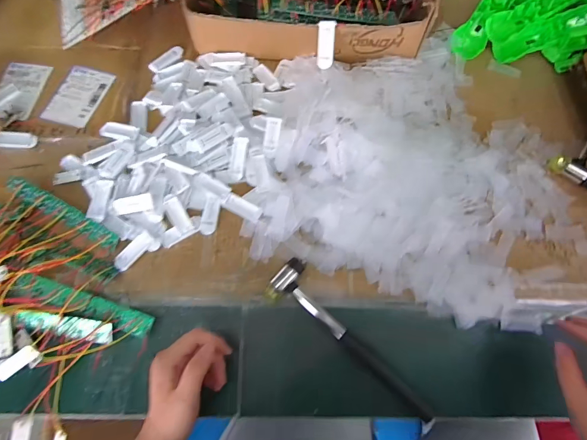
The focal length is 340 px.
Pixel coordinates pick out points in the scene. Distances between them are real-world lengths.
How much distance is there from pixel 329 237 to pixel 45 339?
0.362 m

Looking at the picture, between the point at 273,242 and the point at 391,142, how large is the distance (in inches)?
7.90

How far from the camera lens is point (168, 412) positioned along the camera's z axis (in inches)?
12.88

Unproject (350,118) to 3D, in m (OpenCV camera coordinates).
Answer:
(0.076, -0.134, 0.450)

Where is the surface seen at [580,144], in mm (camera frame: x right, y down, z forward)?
(412, -109, 487)

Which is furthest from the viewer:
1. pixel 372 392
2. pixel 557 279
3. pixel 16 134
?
pixel 16 134

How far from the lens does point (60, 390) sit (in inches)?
15.70

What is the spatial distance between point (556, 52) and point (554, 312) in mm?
411

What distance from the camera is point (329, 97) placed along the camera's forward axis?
1.494 feet

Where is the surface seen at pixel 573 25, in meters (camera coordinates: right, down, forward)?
(0.437, -0.304, 0.531)

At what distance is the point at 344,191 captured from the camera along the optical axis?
41.7 cm

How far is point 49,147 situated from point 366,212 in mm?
467

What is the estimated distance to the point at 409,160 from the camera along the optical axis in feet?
1.431

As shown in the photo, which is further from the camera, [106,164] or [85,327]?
[106,164]

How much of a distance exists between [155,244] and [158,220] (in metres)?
0.033

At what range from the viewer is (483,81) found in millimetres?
538

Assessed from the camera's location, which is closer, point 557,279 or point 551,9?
point 557,279

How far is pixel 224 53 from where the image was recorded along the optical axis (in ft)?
1.754

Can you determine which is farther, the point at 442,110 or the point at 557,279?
the point at 442,110

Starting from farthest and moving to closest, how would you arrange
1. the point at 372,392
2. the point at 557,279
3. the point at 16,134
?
the point at 16,134, the point at 557,279, the point at 372,392

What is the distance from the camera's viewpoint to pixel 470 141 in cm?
48.8

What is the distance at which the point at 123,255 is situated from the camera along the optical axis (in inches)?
17.19

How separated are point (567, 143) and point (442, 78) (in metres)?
0.199
